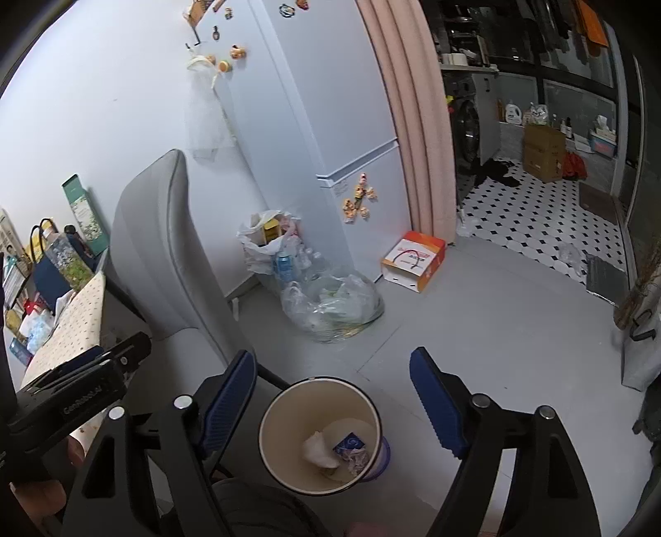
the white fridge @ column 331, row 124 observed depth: 0.701m
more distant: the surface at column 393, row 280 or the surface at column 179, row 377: the surface at column 393, row 280
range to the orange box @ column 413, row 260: 1.082m
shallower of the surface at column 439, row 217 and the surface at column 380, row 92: the surface at column 380, row 92
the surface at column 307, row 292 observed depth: 0.978m
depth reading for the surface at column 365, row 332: 1.026m
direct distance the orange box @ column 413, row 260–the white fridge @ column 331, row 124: 0.670m
